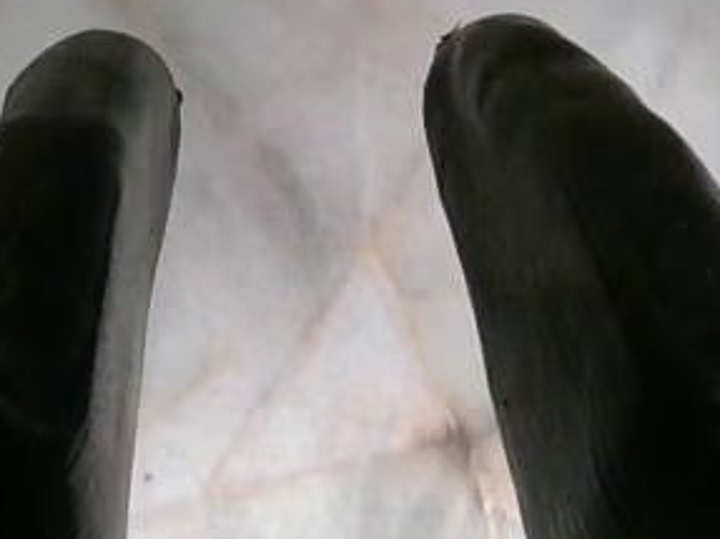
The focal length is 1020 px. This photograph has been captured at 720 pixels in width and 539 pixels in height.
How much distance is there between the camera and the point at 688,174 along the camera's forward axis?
0.252 feet

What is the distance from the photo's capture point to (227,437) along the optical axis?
2.167ft

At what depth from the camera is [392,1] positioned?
63.5 centimetres

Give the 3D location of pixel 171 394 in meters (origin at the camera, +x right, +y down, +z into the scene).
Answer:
(-0.121, 0.078, 0.651)

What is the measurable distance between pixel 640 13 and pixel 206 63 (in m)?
0.28

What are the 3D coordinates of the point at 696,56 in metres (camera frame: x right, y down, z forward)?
(0.217, -0.140, 0.674)

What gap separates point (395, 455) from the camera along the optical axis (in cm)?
67.8

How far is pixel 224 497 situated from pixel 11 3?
0.34 meters

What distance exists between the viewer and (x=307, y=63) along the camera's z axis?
63.3 centimetres

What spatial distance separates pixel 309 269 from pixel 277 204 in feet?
0.15

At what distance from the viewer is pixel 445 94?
0.10 metres

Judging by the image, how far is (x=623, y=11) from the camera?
0.66m

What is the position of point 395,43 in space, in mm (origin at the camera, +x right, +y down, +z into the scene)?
(21, -144, 639)

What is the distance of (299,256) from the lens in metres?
0.65

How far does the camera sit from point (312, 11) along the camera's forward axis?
2.061ft

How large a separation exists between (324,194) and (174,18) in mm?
145
